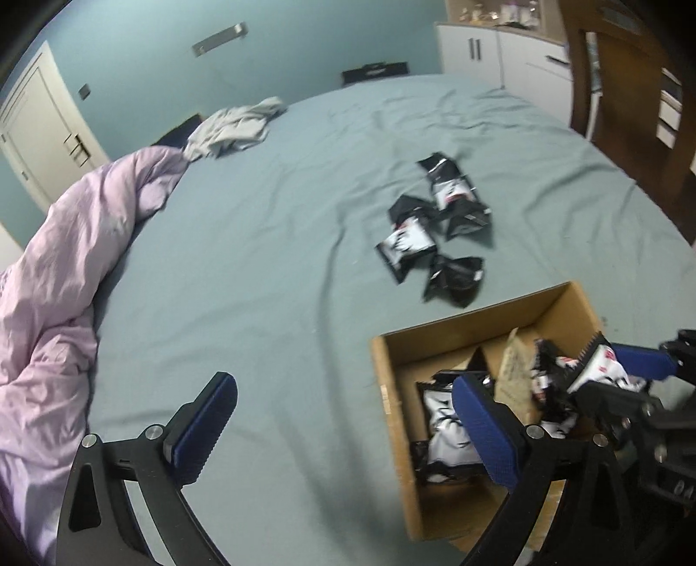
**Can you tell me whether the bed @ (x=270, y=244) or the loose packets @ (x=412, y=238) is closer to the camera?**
the loose packets

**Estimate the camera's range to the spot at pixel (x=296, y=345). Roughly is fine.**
266 millimetres

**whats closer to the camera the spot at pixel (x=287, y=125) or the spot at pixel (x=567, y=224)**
the spot at pixel (x=567, y=224)

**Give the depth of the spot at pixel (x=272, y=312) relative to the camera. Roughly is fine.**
295 millimetres

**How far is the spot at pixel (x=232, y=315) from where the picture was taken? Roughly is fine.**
304 millimetres

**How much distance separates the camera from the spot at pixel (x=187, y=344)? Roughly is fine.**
295 millimetres

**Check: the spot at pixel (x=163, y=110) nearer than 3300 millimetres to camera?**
yes

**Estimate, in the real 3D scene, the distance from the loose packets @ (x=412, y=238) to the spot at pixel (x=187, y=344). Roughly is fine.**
299 millimetres

